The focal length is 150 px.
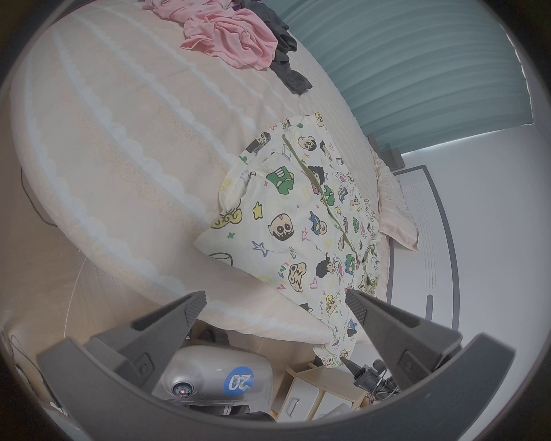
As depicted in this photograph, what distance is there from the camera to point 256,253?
0.173m

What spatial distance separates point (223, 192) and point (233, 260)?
7.5cm

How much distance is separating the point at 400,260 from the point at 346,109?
1.099 m

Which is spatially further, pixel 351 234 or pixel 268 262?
pixel 351 234

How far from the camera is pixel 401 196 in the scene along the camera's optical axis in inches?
37.65

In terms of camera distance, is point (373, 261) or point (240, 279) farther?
point (373, 261)

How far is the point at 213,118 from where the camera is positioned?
16.4 centimetres

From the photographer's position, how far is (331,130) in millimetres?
453

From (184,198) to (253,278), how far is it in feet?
0.384

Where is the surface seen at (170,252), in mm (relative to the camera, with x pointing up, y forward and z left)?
(-30, 117, 96)

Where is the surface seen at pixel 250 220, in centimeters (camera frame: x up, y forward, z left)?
(0.0, 17.5, 2.9)

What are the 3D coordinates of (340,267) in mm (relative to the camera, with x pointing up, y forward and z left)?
(-108, 319, -150)

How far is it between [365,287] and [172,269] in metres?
0.491

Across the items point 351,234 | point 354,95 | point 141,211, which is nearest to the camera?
point 141,211

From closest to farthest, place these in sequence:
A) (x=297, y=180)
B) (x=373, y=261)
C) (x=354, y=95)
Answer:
(x=297, y=180), (x=373, y=261), (x=354, y=95)

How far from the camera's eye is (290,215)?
22.7 cm

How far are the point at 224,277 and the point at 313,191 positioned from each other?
216mm

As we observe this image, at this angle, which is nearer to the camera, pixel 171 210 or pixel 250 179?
pixel 171 210

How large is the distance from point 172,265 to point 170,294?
0.100 ft

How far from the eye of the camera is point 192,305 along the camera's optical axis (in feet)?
0.237

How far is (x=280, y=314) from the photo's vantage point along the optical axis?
0.194 metres

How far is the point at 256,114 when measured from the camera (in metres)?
0.217

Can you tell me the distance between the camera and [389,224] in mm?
711
